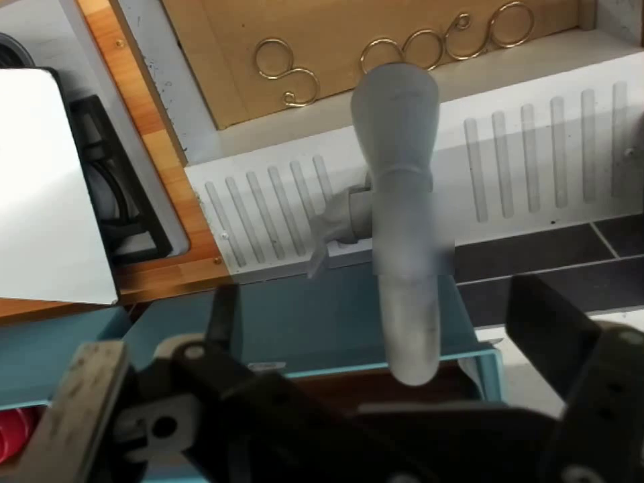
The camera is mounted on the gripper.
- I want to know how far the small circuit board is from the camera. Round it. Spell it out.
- No small circuit board in view.
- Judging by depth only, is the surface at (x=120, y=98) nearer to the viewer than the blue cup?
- Not found.
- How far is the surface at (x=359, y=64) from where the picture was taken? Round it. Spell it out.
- Forty-three centimetres.
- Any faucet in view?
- Yes.
